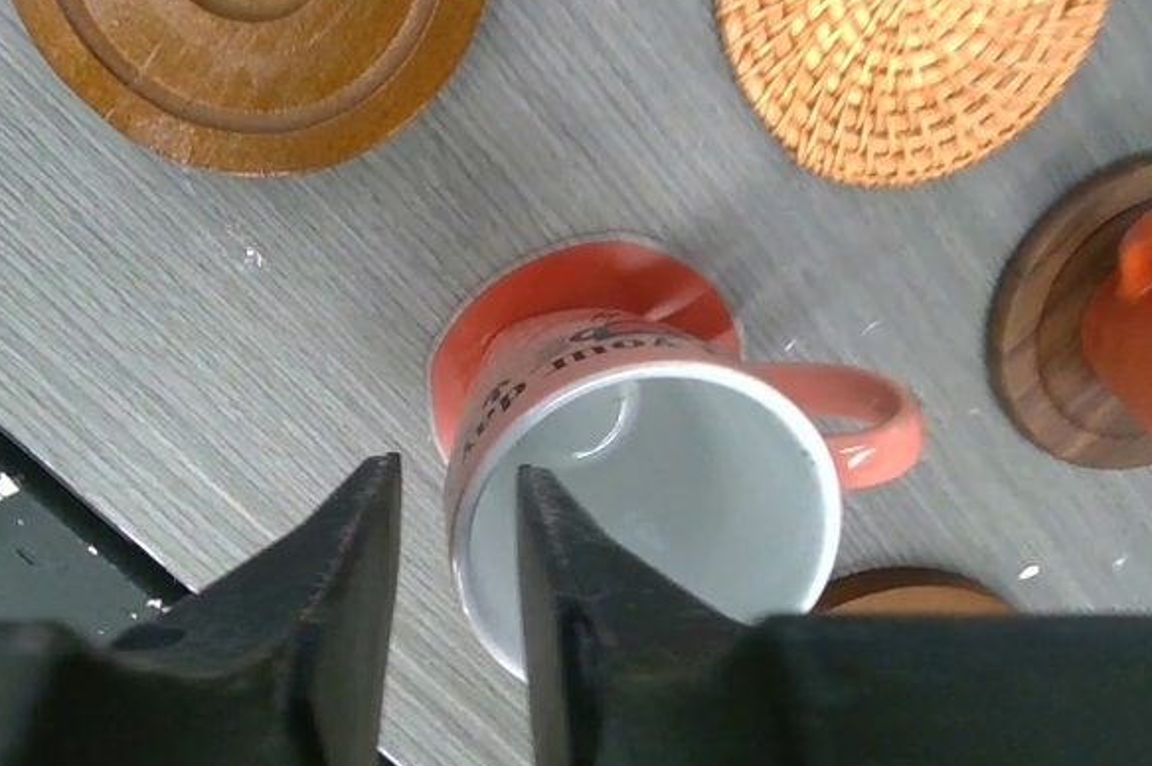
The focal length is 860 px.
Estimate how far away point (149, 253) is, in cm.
21.6
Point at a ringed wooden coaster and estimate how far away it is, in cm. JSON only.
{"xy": [257, 32], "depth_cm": 19.3}
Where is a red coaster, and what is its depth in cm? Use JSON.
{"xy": [613, 275], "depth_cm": 22.1}
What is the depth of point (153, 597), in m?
0.246
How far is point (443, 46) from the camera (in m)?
0.195
